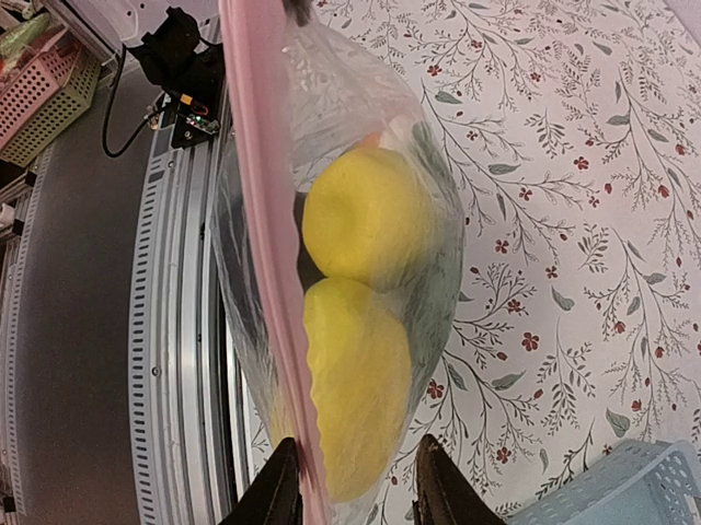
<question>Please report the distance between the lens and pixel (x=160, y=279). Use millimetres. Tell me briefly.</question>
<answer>I'd estimate 415 millimetres.</answer>
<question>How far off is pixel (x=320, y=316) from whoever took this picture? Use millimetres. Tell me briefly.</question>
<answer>The depth is 144 millimetres.</answer>
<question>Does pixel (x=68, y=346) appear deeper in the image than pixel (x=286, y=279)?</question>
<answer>yes</answer>
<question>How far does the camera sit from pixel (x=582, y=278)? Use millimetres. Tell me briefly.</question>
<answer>Looks like 307 millimetres.</answer>
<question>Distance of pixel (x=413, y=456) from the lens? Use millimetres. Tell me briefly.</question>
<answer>Maybe 298 millimetres.</answer>
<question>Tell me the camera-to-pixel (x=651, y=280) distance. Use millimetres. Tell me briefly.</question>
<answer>Its depth is about 286 millimetres.</answer>
